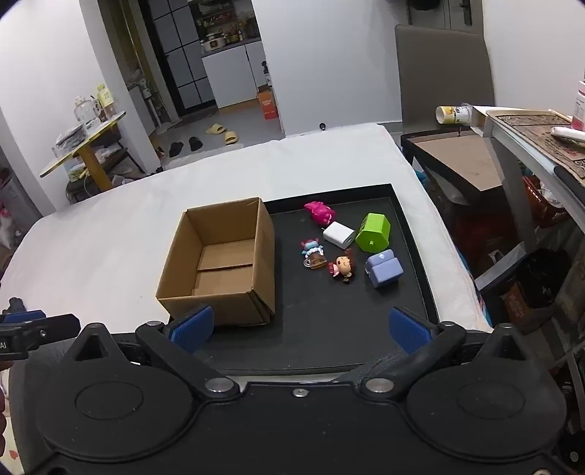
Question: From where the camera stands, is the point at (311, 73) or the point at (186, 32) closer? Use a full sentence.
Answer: In the comparison between the point at (311, 73) and the point at (186, 32), the closer to the camera is the point at (311, 73).

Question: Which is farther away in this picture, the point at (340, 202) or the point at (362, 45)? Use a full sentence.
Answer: Between the point at (340, 202) and the point at (362, 45), the object deeper in the scene is the point at (362, 45).

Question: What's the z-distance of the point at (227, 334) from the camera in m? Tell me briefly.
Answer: The depth of the point at (227, 334) is 0.40 m.

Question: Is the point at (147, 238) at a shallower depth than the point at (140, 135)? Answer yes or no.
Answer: yes

